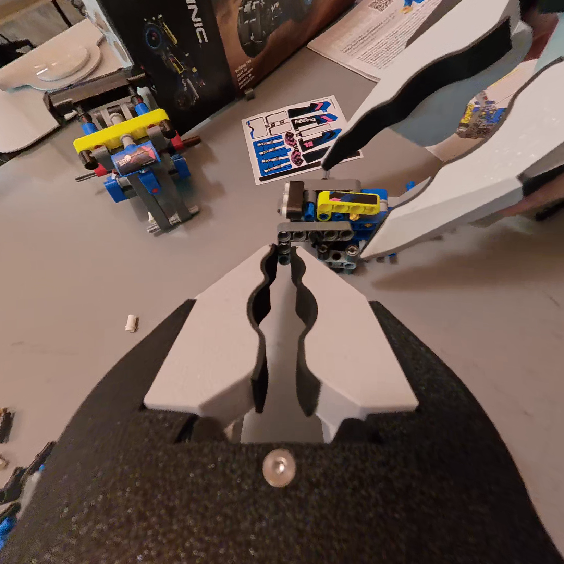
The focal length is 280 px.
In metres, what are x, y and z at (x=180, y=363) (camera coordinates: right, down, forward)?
(-0.028, 0.022, 0.075)

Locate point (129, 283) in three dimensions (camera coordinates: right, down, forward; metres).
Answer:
(-0.106, 0.001, 0.191)

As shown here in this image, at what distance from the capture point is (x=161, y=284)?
0.188m

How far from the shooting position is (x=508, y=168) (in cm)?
9.5

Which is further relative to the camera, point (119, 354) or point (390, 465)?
point (119, 354)

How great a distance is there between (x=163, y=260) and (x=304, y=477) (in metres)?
0.178

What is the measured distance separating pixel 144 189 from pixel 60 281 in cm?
9.4

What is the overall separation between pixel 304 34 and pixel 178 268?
0.261 metres

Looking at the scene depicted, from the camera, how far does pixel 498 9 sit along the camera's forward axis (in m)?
0.106

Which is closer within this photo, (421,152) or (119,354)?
(119,354)

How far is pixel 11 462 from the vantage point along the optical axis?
15.3 centimetres

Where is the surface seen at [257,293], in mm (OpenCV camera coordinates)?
(-9, 4, 101)

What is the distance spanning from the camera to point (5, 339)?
18.5 cm

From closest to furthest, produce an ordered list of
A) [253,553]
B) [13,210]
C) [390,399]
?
[253,553]
[390,399]
[13,210]

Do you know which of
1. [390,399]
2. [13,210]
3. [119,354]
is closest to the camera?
[390,399]

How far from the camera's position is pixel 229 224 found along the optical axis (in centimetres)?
20.0

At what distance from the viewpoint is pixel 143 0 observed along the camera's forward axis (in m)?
0.166

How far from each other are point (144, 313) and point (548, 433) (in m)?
0.225

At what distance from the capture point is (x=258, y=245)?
0.190m

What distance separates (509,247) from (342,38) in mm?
255

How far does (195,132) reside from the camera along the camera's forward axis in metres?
0.246

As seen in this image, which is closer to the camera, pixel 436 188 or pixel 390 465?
pixel 390 465

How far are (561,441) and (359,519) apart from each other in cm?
14.6
